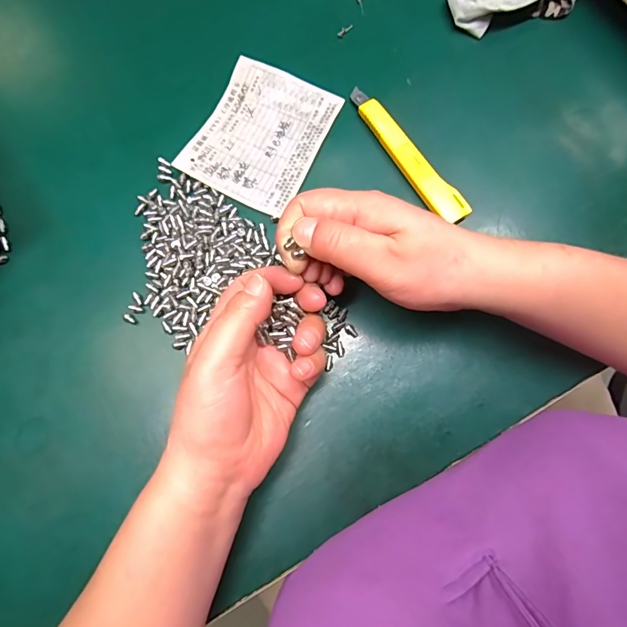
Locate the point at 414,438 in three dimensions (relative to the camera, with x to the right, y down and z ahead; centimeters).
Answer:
(6.5, 8.0, 26.8)

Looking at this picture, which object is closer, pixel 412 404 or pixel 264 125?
pixel 412 404

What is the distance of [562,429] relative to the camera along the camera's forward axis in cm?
24.2

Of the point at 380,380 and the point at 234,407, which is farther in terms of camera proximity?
the point at 380,380

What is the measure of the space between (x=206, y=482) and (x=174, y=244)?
0.16 metres

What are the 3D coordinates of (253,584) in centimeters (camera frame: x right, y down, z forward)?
(-3.6, 16.3, 25.5)

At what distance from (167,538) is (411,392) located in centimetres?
16.1

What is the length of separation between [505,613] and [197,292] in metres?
0.24

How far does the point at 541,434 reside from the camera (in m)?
0.25

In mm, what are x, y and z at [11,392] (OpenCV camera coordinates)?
(-202, 52, 282)

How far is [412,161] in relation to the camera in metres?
0.29

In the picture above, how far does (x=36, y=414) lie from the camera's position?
0.28 metres

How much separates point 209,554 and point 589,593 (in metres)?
0.17

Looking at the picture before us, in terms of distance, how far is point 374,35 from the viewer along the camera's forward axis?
0.32 m

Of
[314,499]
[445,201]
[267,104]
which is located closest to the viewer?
[314,499]

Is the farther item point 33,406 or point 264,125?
point 264,125

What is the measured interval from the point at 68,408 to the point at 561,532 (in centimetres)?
29.1

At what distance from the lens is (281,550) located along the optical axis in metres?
0.26

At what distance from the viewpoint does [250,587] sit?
0.837 feet

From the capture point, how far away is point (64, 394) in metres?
0.28

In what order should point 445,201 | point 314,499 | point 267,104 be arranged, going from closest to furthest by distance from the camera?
1. point 314,499
2. point 445,201
3. point 267,104

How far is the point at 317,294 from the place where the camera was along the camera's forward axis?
0.23m

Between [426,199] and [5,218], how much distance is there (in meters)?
0.31
